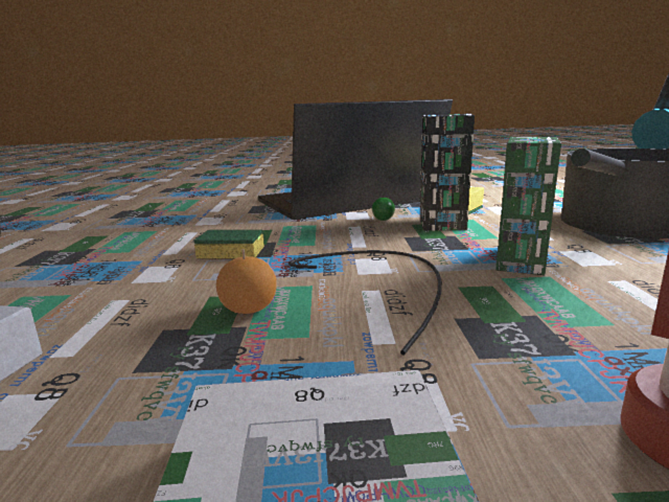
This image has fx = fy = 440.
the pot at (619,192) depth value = 66.0 cm
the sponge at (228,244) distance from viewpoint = 62.6 cm
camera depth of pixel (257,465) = 21.7 cm
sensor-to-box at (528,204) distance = 51.8 cm
